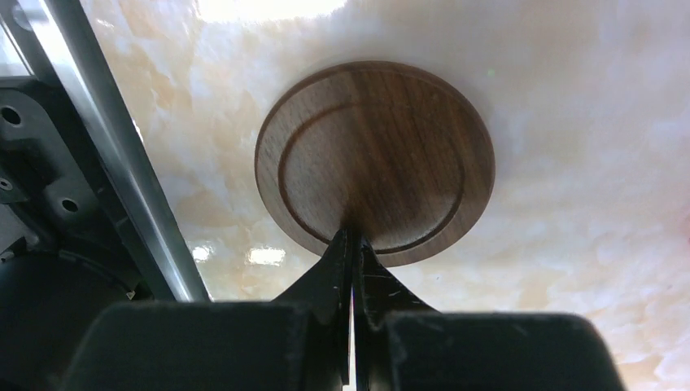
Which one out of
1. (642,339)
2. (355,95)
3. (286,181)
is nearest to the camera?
(355,95)

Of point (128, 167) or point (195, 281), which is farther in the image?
point (195, 281)

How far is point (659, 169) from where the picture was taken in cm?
12.7

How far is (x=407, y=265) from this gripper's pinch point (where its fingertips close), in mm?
35

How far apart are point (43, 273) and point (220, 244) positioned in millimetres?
70

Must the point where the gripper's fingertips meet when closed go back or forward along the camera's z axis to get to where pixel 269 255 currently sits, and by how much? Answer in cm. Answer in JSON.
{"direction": "forward", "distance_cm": 2.0}

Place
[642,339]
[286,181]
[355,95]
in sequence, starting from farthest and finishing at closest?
[642,339] > [286,181] > [355,95]

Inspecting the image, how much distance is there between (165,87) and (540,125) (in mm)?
132

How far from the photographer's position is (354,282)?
0.303 ft

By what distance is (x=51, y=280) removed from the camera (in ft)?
0.472

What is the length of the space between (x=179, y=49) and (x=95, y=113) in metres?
0.046

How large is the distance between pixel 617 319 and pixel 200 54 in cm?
22.6

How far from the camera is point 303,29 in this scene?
4.27 inches

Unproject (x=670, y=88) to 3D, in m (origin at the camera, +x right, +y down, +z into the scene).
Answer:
(0.101, -0.034, 0.110)

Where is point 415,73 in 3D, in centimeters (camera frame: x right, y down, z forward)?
(2.0, -3.8, 11.1)

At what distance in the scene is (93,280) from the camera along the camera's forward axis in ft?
0.509

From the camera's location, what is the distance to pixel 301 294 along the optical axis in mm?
81

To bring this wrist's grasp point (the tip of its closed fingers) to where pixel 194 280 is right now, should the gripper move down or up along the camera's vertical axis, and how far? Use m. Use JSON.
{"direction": "down", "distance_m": 0.026}

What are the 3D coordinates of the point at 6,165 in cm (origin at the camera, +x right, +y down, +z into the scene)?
(-13.6, -1.2, 13.7)

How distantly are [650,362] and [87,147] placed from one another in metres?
0.304

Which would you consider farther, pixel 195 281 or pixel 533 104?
pixel 195 281

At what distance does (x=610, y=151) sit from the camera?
124 mm

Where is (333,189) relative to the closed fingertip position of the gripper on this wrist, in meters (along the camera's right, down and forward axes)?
(-0.007, -0.022, -0.016)

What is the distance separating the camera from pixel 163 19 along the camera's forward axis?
0.360 feet

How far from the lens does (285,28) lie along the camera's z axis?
0.357ft

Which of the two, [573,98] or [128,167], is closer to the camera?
[573,98]

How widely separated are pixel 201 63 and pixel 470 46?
87 mm
